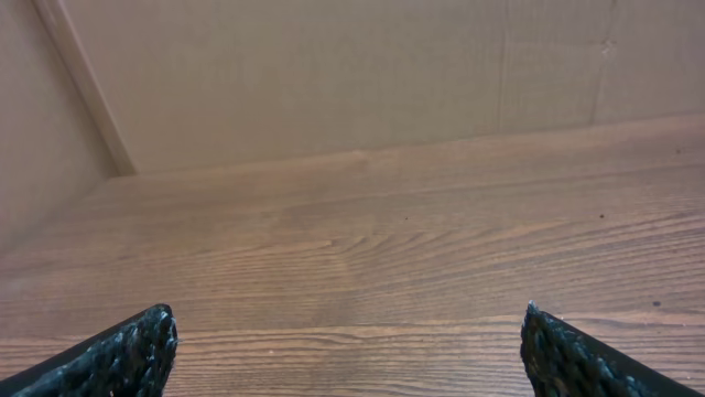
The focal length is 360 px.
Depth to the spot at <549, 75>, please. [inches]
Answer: 21.5 in.
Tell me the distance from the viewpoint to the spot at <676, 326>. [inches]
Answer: 10.1 in.
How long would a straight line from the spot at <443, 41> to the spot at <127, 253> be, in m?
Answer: 0.527 m.
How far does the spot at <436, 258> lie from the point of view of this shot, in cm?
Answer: 35.6 cm.
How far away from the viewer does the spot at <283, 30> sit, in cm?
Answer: 54.3 cm.
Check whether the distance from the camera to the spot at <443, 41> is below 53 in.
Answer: Yep.
